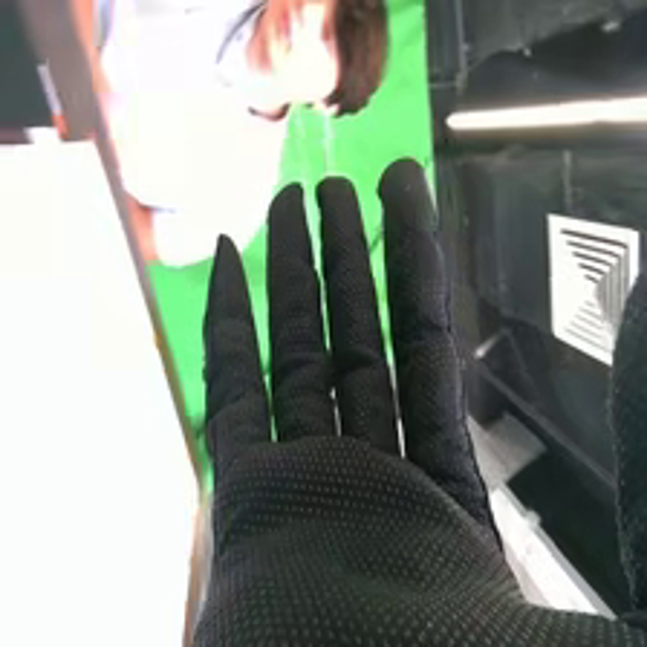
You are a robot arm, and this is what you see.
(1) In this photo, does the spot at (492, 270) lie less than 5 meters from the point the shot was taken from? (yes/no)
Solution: yes
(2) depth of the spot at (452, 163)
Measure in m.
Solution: around 2.58 meters
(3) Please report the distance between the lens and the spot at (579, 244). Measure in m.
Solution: around 1.84 meters
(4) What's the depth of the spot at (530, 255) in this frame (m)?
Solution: around 2.13 meters
